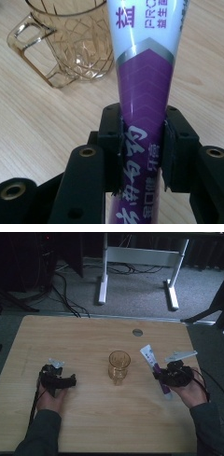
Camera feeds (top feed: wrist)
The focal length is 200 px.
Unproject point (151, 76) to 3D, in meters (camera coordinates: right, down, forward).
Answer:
(0.014, -0.012, 0.072)

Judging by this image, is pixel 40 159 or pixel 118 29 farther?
pixel 40 159

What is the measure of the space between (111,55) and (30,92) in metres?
0.105

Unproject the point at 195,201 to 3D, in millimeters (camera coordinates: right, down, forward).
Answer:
(30, 33, 72)

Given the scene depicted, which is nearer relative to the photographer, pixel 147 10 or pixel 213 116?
pixel 147 10

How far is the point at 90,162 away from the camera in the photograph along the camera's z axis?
0.068 meters

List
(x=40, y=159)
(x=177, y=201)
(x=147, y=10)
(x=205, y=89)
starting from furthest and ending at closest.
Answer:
(x=205, y=89) > (x=40, y=159) > (x=177, y=201) > (x=147, y=10)

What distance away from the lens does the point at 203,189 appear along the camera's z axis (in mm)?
69

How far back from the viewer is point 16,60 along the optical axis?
10.32 inches

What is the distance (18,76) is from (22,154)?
0.321 feet

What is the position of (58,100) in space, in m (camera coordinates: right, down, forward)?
(-0.061, -0.013, 0.236)

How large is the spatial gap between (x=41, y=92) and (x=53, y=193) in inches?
7.51

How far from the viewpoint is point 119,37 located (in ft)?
0.228

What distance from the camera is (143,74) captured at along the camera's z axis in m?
0.072

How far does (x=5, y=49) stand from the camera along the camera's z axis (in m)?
0.271

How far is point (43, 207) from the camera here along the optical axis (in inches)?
2.51

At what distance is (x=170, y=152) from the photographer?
79 millimetres

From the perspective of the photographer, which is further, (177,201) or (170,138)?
(177,201)

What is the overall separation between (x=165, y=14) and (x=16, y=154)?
0.661 feet

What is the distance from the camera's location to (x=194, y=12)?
28.6cm

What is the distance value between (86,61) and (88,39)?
0.099 ft

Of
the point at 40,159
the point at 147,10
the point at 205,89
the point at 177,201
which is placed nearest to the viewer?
the point at 147,10

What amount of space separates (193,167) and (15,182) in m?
0.062
